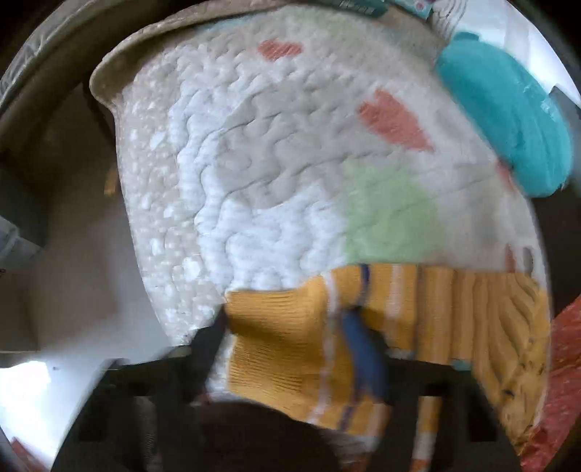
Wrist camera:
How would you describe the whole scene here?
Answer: A whitish quilted covering with faded red and green shapes fills much of the view, and a tan cloth with dark and light stripes lies across it. A smooth grey floor is visible on the left, and something teal sits at the upper right. Dark, blurry gripper parts reach in from the bottom edge.
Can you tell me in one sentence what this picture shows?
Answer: A tan striped cloth lies on a pale quilted surface with red and green patches, with dark gripper fingers blurred at the bottom and a teal object at the upper right.
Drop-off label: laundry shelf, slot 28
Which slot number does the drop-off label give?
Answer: The label gives slot 28.
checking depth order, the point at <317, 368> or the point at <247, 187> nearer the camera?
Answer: The point at <317, 368>.
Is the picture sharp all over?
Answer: No, it's rather soft and blurry.
